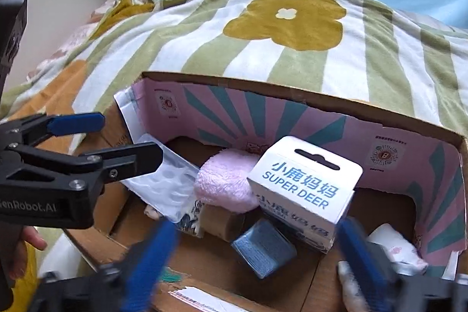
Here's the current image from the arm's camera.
Along the camera's viewing axis, the small dark blue box near <263, 248> is 0.17 m out.
The width of the small dark blue box near <263, 248> is 0.04 m.
The open cardboard box near <292, 95> sits 0.17 m from the camera.
